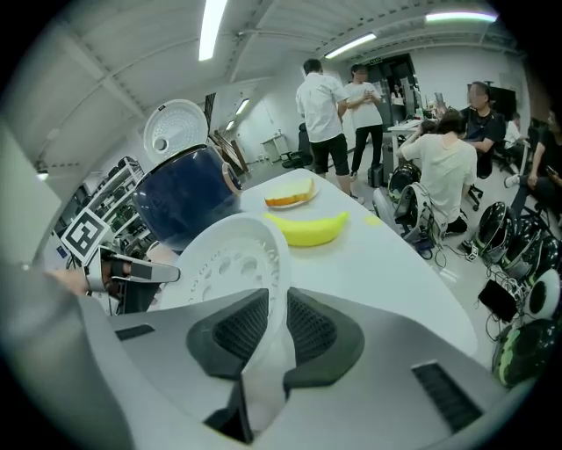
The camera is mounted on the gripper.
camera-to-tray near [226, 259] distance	19 cm
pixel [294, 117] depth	288 cm
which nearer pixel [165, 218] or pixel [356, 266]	pixel [356, 266]
